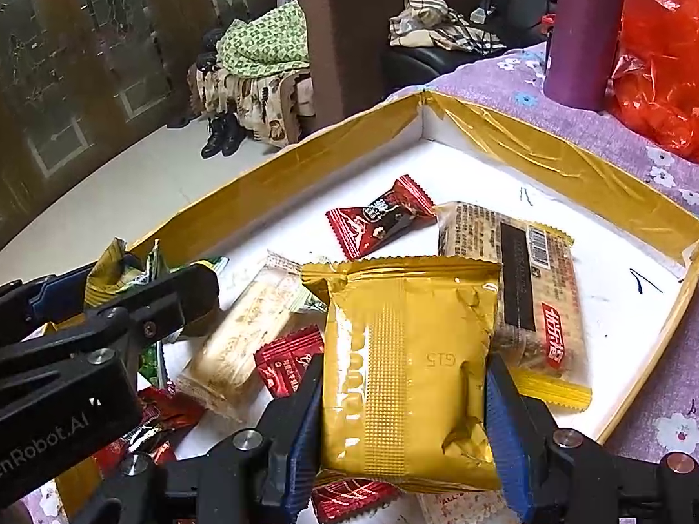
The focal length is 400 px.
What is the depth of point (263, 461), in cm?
7.3
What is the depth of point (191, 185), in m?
1.774
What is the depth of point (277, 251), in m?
0.234
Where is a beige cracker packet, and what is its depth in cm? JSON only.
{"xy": [539, 334], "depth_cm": 15.1}
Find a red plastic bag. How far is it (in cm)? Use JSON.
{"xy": [692, 77], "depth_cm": 25.1}
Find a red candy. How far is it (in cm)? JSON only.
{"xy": [363, 229], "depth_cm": 22.8}
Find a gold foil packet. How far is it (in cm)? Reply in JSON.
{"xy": [410, 325], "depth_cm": 10.9}
